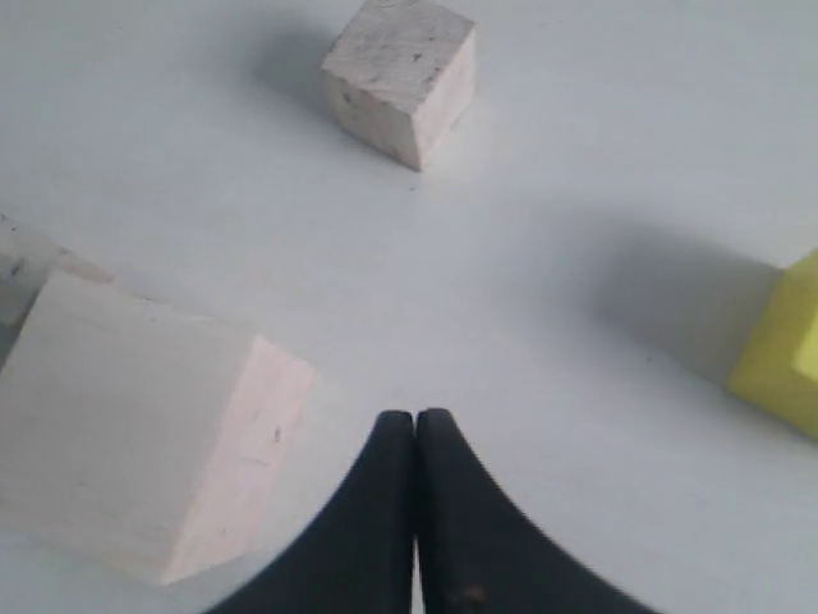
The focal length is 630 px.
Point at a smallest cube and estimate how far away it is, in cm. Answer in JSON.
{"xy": [399, 69], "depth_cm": 26.4}
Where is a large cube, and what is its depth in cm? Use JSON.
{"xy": [148, 415], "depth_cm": 20.4}
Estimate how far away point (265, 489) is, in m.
0.262
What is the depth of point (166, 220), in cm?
31.3
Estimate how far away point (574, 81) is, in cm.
31.0
